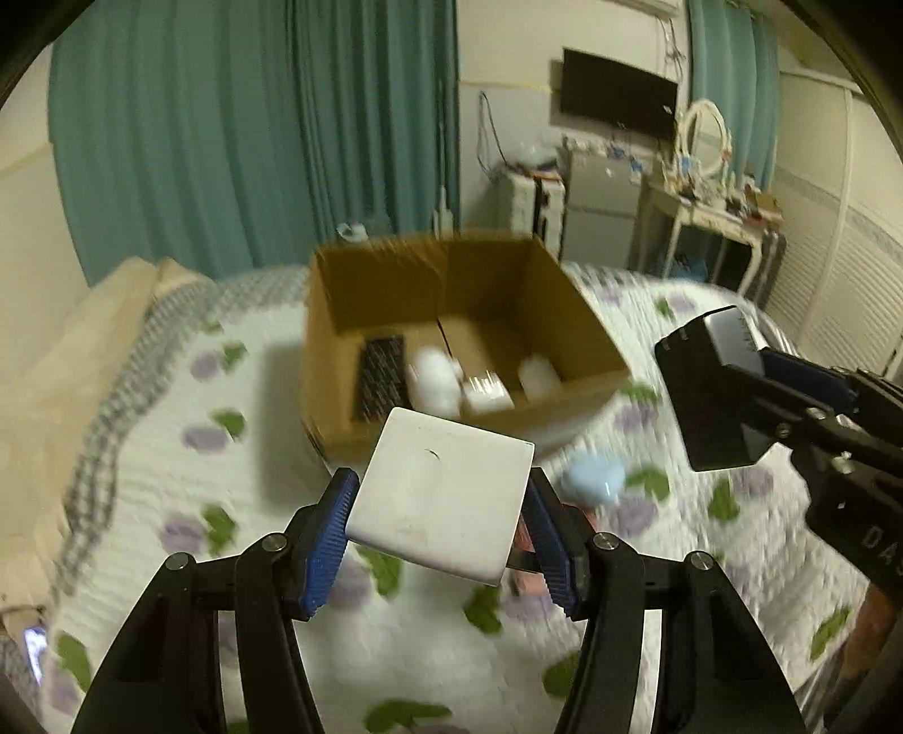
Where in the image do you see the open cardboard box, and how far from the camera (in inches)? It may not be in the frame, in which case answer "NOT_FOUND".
587,315, 10.3 inches
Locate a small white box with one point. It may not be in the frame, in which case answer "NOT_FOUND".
486,392
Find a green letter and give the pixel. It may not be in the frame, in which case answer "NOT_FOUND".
NOT_FOUND
